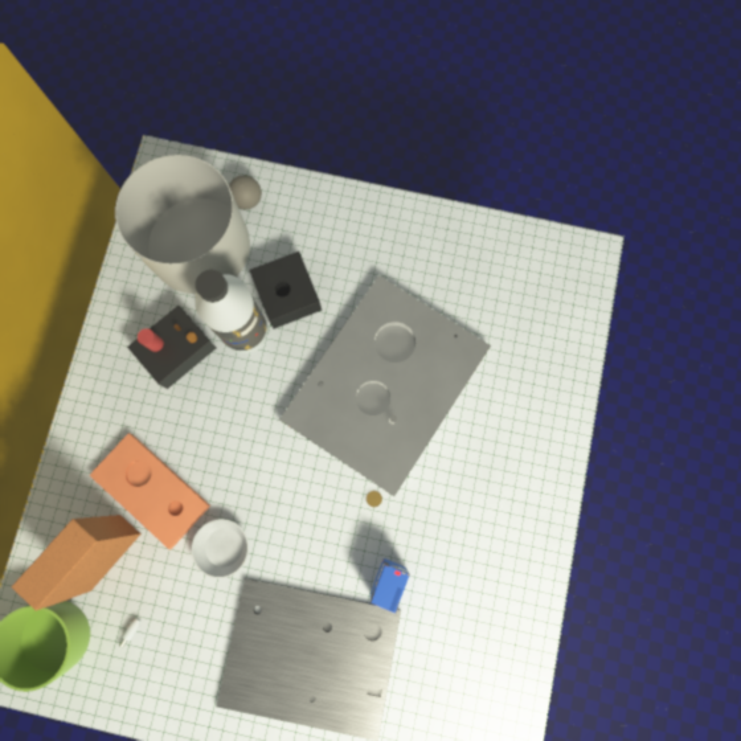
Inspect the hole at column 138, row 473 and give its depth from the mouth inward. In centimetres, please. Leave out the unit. 0.6
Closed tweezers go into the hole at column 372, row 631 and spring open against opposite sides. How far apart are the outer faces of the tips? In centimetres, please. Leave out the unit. 2.1
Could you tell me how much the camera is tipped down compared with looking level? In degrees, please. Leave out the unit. 79
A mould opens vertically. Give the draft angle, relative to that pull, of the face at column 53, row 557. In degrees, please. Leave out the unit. 90
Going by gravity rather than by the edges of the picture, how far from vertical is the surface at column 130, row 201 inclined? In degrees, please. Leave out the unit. 0
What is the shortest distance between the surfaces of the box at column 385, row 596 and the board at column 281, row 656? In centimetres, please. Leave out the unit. 0.5
